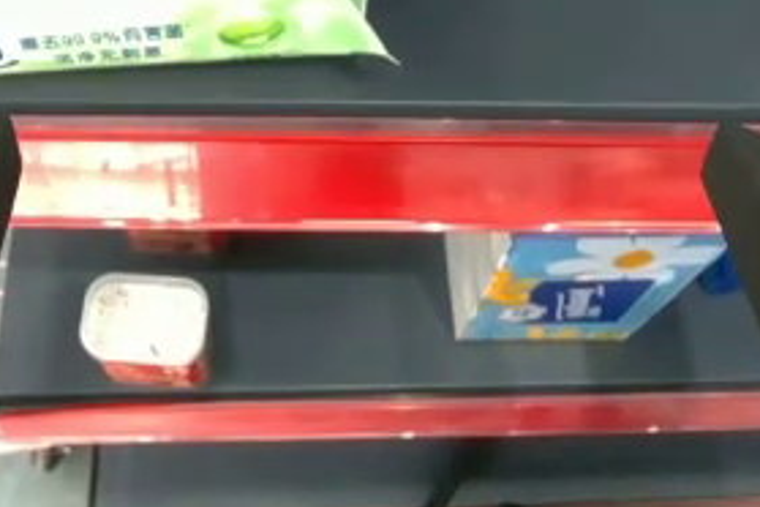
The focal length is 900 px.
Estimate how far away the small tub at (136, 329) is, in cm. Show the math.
Real size: about 9.6 cm
Endpoints: (80, 329), (208, 329)
Size in the image = 208 - 80 = 128 px
Depth = focal length * real size / size in the image = 900 * 9.6 / 128 = 67.5 cm
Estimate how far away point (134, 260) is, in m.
0.746
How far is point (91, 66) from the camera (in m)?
0.307
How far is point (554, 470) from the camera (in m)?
1.187
